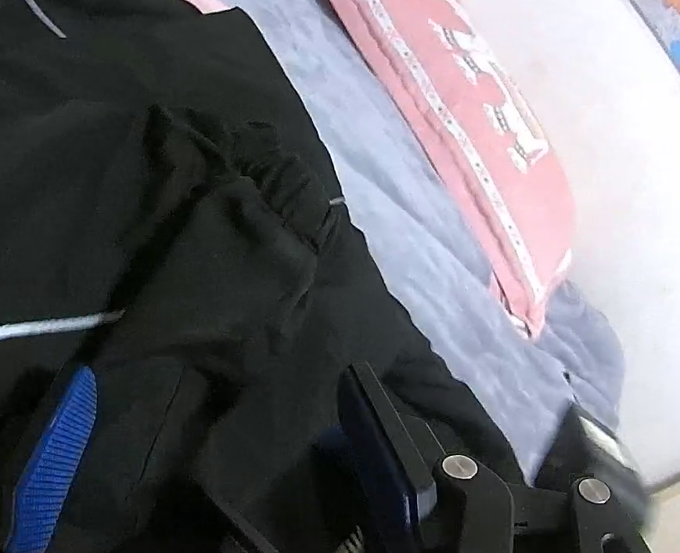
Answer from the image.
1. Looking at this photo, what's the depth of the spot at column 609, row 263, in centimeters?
95.1 cm.
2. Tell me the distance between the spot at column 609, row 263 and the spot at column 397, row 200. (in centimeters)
75.0 cm.
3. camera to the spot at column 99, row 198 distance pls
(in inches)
5.8 in.
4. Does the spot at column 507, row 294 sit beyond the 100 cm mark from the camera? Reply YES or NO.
NO.
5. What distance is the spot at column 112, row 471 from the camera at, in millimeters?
118 mm.
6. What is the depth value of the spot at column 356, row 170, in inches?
16.1 in.
